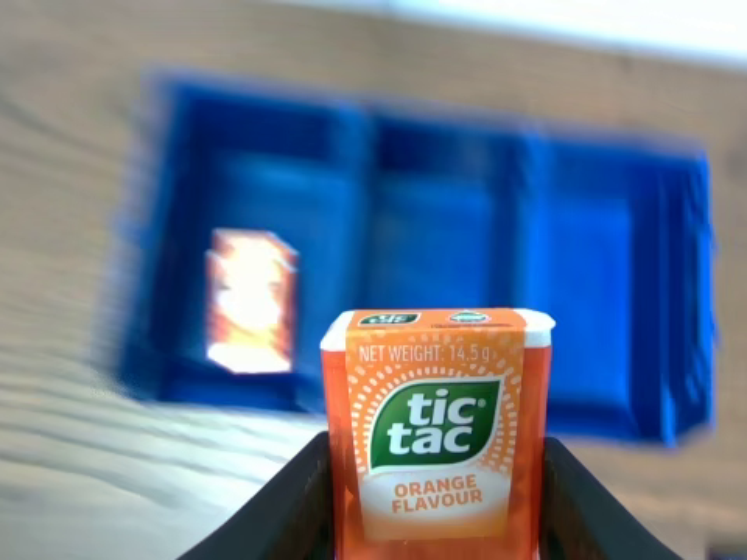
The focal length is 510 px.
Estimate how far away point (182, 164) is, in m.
0.265
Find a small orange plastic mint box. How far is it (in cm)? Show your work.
Location: (436, 372)
Opposite edges: (330, 434), (543, 434)
Span in pixels = 543 - 330 = 213 px
Real span ≈ 3.5 cm
Distance = focal length * real span / span in pixels = 510 * 3.5 / 213 = 8.4 cm
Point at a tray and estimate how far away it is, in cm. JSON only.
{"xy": [444, 207], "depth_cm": 35.0}
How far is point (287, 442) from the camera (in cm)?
30.9
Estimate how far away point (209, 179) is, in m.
0.305
